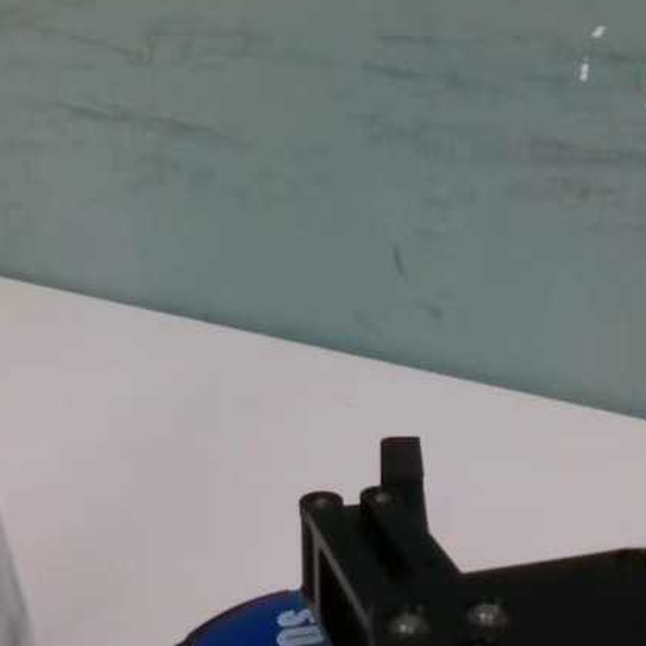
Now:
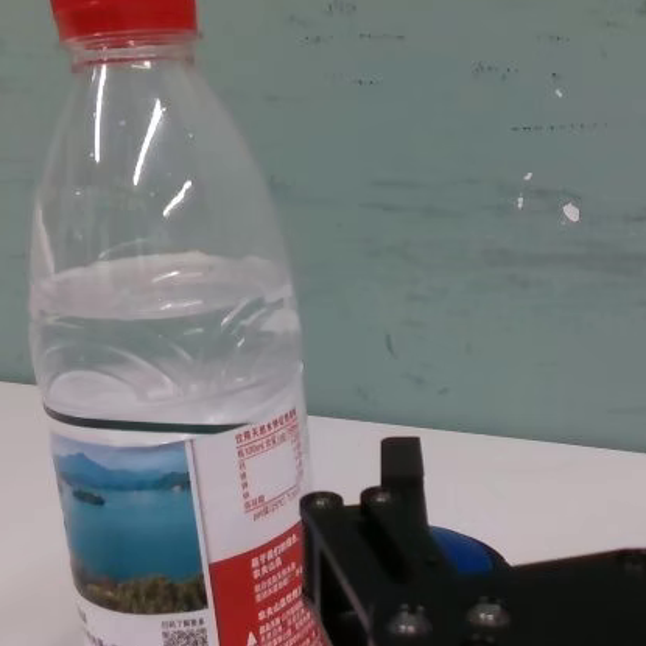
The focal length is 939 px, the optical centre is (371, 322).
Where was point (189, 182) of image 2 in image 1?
out of view
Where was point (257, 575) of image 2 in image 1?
out of view
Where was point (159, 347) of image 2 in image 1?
out of view
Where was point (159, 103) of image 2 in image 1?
out of view
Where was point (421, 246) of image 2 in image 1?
[441, 131]
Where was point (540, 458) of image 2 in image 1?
[589, 437]
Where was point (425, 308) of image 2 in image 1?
[446, 218]
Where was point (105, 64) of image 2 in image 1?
out of view
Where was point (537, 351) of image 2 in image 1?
[597, 287]
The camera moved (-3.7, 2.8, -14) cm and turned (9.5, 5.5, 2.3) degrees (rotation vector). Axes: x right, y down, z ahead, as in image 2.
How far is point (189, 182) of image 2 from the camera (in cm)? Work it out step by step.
In image 1: out of view, so can't triangulate
Depth by eye ≈ 21.2 cm
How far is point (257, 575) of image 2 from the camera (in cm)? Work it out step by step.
In image 1: out of view, so can't triangulate
Depth by eye ≈ 22.2 cm
